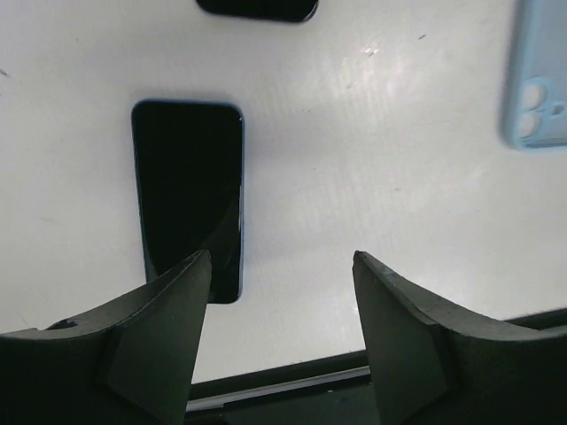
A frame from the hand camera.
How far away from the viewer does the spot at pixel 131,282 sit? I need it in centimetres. Approximately 26.7 centimetres.
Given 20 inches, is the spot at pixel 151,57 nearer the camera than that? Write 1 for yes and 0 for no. 1
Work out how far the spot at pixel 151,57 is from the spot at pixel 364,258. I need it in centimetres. Approximately 17.4 centimetres.
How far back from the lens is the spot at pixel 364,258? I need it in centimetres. Approximately 13.2 centimetres.
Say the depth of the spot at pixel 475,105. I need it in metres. Approximately 0.218 metres.
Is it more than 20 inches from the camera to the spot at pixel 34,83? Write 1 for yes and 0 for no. 0
